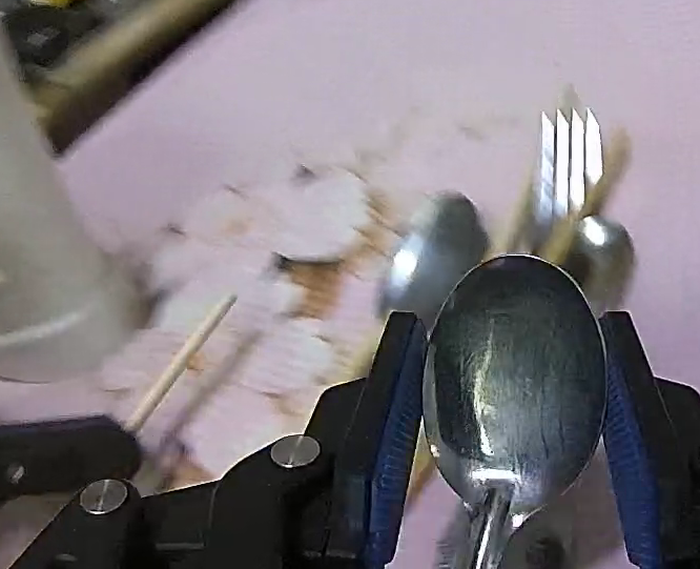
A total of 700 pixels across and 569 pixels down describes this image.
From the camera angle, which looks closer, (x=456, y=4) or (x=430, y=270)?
(x=430, y=270)

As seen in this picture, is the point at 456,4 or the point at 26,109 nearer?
the point at 26,109

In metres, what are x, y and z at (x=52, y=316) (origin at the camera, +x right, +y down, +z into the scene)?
(-0.117, 0.017, 0.234)

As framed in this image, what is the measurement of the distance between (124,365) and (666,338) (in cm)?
18.8

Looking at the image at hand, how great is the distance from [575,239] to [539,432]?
114 millimetres

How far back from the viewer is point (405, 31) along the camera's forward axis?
36.5cm

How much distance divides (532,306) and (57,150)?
499mm

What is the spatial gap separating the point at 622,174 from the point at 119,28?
0.591 metres

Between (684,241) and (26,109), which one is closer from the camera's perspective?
(684,241)

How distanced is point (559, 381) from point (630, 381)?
0.062ft

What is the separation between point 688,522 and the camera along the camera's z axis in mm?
68

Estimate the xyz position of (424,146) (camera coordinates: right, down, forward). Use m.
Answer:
(0.032, -0.060, 0.276)

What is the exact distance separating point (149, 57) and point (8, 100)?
43.0 cm

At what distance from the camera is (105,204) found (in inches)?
13.11

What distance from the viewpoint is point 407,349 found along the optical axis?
0.109 m

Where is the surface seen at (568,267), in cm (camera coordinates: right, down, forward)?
(6.9, -0.4, 19.8)

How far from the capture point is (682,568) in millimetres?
64

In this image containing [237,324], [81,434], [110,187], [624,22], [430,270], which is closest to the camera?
[81,434]

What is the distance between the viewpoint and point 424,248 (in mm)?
213

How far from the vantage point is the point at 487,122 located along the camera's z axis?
0.902ft

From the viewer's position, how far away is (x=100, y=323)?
0.798 ft

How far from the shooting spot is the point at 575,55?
11.57 inches

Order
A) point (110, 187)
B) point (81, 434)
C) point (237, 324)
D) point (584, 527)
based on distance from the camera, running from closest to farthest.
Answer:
point (584, 527)
point (81, 434)
point (237, 324)
point (110, 187)
